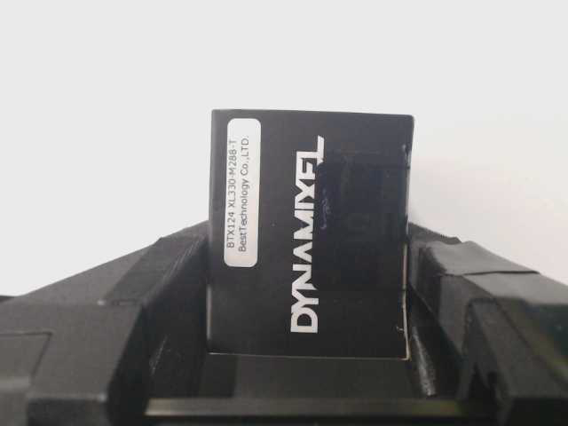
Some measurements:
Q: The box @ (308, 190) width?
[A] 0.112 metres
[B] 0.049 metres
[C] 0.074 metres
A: B
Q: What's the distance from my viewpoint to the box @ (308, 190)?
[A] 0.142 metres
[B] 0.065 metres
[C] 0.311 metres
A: A
